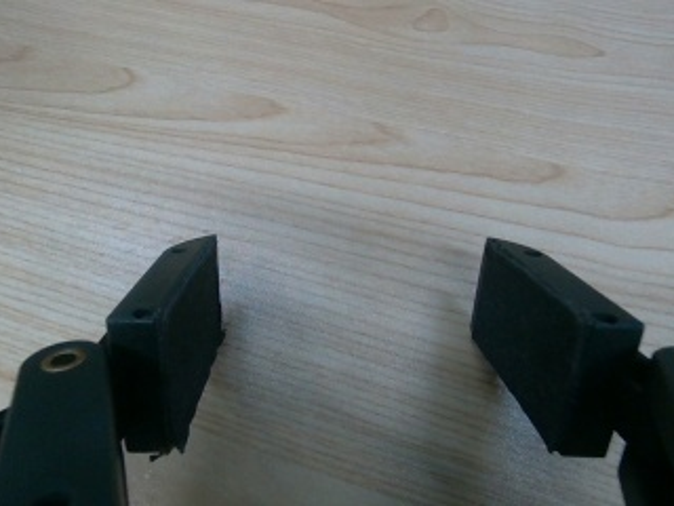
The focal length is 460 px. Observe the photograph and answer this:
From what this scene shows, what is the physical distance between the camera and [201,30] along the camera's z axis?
0.159 metres

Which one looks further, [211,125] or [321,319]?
[211,125]

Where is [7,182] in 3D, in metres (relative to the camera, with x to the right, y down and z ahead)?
(-0.094, -0.020, 0.124)

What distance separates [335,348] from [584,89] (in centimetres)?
11.9

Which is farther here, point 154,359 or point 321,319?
point 321,319

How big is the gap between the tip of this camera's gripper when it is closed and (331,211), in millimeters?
21

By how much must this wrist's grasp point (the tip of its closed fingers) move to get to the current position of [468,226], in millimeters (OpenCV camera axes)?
(35, -13, 12)

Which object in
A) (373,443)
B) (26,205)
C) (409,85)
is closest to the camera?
(373,443)

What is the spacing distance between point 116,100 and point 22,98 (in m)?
0.031

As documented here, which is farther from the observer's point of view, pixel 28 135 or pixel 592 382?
pixel 28 135

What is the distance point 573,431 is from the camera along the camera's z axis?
0.235 ft

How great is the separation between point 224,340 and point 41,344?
0.043 meters

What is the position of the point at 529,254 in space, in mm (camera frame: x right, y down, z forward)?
(36, 0, 89)

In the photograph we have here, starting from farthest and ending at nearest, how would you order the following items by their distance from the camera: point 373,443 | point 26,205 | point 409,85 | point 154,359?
point 409,85
point 26,205
point 373,443
point 154,359

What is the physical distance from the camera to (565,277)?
80mm

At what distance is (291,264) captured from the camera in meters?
0.116

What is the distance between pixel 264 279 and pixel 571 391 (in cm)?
7.0

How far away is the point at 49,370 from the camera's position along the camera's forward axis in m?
0.058

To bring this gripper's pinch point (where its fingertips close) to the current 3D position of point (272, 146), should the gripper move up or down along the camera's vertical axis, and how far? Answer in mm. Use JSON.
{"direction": "up", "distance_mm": 38}

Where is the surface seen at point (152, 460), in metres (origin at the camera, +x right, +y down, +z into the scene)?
(-0.038, 0.043, 0.092)

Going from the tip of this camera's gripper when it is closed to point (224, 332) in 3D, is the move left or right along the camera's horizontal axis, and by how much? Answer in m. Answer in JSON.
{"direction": "left", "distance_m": 0.027}

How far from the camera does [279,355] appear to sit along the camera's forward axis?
0.105m

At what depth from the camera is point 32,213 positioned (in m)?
0.119

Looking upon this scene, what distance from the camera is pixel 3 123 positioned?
5.27 inches

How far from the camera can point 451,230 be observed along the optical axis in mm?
124

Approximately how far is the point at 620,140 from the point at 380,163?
0.240ft
